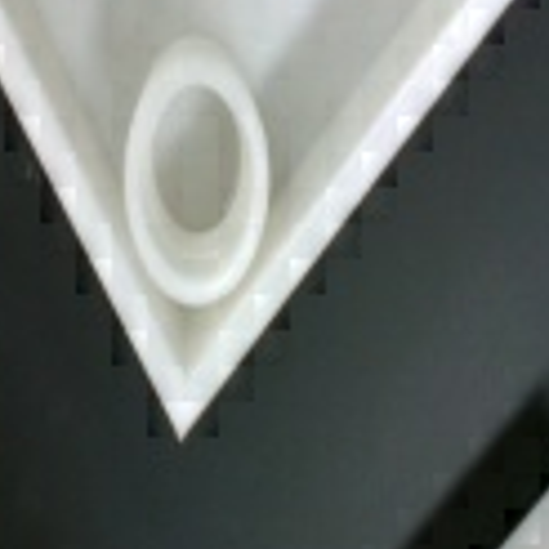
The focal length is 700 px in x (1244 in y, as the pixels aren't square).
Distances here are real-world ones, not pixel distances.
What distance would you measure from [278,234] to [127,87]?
45mm

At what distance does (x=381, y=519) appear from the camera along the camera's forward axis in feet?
0.675

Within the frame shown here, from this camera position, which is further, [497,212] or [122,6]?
[497,212]

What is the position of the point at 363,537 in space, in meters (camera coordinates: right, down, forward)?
(0.026, 0.043, 0.206)

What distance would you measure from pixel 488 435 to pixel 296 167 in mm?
72

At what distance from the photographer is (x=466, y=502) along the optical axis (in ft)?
0.682

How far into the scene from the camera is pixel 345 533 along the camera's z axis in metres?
0.205

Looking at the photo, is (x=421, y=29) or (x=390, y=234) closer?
(x=421, y=29)

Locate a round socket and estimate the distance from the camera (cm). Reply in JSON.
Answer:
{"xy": [198, 176], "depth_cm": 17.8}

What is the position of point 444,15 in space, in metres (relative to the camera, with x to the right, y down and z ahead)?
(0.037, -0.032, 0.158)

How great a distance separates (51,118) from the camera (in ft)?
0.476

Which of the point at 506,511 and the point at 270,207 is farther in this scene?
the point at 506,511

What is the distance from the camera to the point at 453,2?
0.158 meters

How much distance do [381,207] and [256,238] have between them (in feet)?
0.155

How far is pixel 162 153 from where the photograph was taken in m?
0.176

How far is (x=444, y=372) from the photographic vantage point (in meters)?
0.200

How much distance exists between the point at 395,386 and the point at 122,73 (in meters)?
0.089

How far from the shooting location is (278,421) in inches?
7.78
